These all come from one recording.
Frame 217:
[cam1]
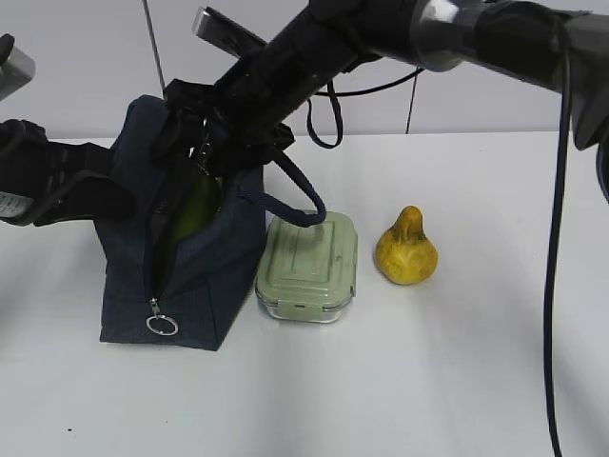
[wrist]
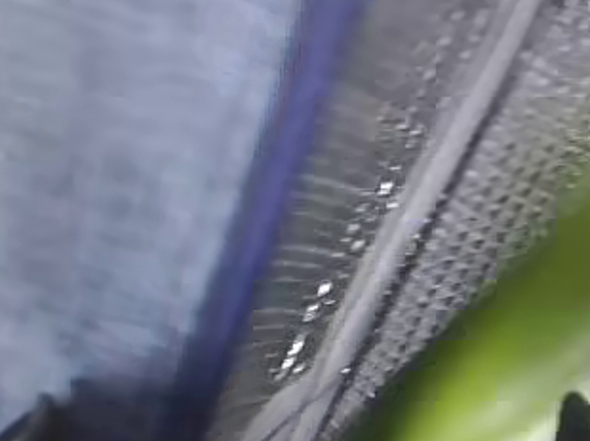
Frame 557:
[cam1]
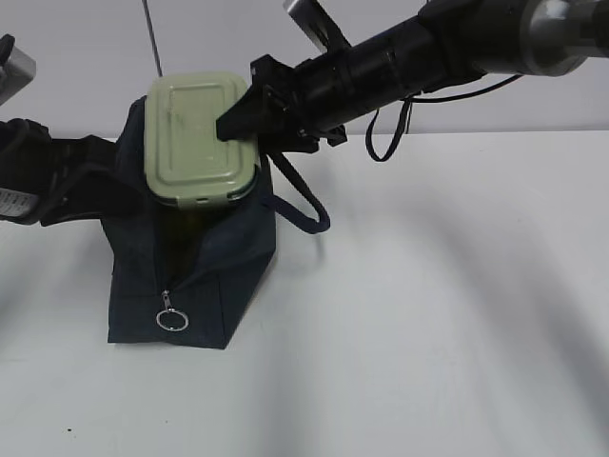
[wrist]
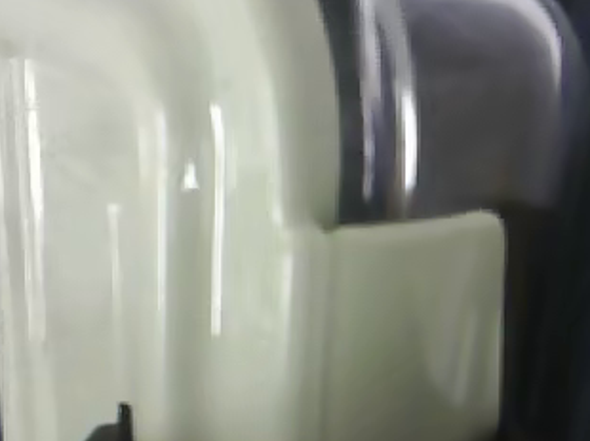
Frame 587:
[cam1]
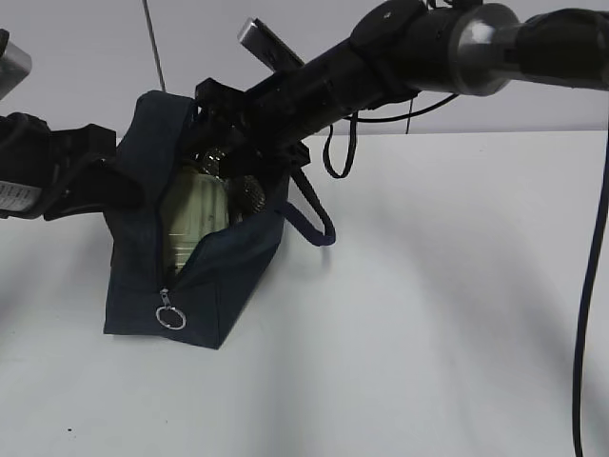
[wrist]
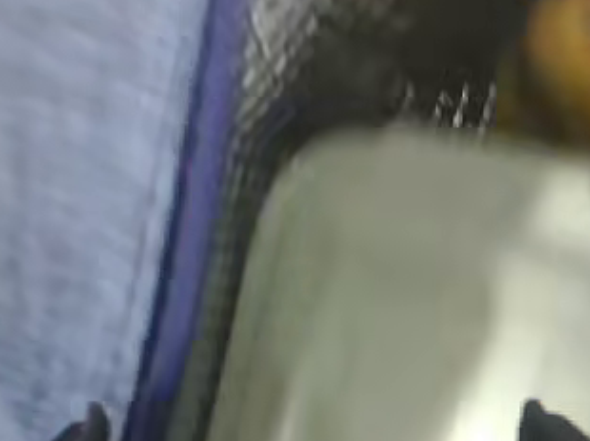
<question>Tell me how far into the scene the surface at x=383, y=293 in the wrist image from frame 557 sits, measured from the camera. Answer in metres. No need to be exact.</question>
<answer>I'd estimate 0.09m.</answer>
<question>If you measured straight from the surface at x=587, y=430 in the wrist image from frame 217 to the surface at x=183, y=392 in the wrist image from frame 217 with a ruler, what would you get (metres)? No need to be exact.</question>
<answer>Estimated: 0.05m.</answer>
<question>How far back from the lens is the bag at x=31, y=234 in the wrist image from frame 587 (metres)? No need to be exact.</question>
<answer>About 0.13m from the camera.</answer>
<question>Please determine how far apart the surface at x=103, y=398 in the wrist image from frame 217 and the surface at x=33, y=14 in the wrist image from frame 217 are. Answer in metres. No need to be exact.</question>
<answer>~0.05m</answer>
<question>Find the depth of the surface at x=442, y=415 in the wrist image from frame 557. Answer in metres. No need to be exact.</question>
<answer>It's 0.09m away.</answer>
